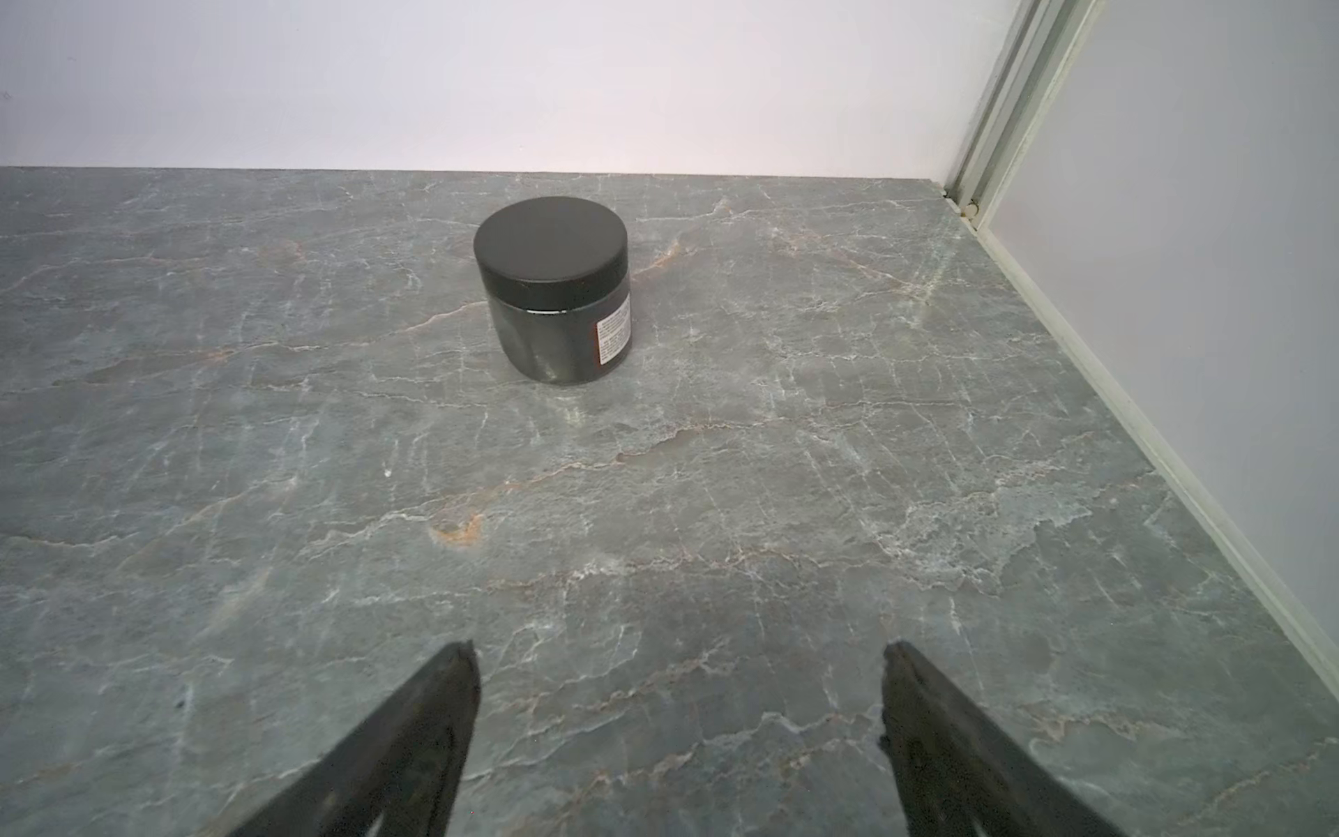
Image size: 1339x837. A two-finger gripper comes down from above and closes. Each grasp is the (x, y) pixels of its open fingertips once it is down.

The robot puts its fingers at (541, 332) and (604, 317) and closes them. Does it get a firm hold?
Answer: No

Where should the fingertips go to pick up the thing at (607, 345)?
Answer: [[467, 308], [648, 282]]

